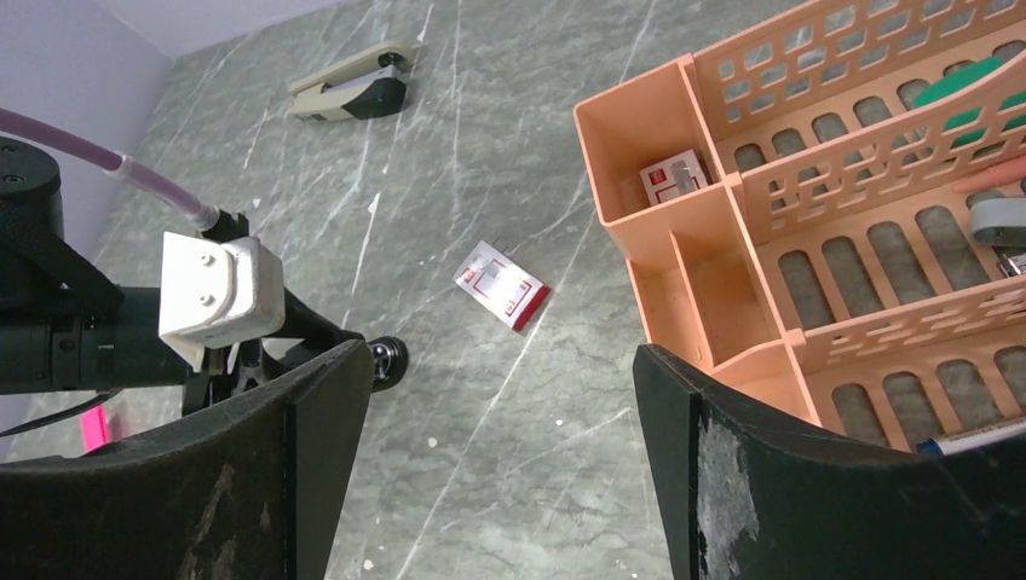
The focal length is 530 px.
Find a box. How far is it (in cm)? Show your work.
Pixel: (502, 288)
Edges: (484, 307), (516, 265)
Size in the image = sqrt((516 - 484)**2 + (307 - 265)**2) = 53 px
True size ~ 3.8 cm
Depth = focal length * true size / size in the image = 530 * 3.8 / 53 = 38.0 cm
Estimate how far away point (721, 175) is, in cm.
24.8
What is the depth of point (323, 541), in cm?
11.3
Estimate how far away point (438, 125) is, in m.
0.480
